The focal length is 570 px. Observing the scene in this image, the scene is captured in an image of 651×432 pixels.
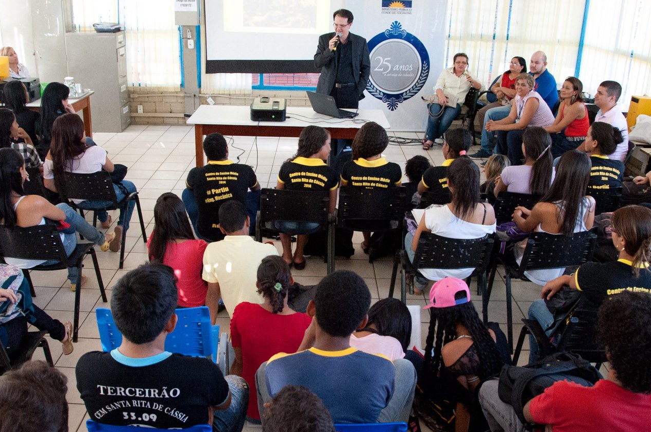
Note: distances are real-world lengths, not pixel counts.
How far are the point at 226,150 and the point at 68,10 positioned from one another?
189 inches

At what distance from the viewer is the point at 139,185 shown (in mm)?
5615

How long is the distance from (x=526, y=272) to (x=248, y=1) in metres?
5.10

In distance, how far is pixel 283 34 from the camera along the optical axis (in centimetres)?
700

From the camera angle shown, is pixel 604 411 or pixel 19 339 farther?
pixel 19 339

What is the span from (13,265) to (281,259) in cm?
165

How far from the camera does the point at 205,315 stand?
232 cm

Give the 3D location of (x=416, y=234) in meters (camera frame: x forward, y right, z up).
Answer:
(3.28, 0.52, -0.11)

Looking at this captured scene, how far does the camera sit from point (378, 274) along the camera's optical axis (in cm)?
414

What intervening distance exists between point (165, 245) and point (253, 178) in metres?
1.17

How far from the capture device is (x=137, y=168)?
6109mm

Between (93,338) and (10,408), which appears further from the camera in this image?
(93,338)

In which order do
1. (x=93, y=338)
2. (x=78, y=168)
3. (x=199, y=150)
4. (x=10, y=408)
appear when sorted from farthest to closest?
(x=199, y=150)
(x=78, y=168)
(x=93, y=338)
(x=10, y=408)

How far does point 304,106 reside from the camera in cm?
779

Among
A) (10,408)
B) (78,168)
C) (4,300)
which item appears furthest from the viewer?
(78,168)

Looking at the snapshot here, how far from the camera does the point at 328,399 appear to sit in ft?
5.86

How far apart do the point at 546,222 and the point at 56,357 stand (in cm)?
284

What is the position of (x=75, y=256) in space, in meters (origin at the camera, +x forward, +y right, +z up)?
(3.31, -1.46, -0.23)

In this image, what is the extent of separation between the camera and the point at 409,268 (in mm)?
3380

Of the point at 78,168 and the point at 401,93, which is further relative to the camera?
the point at 401,93

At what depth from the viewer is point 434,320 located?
2.43 metres

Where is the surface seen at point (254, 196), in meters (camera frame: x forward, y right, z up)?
(3.98, -0.50, 0.14)

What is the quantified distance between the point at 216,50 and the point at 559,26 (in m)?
4.58
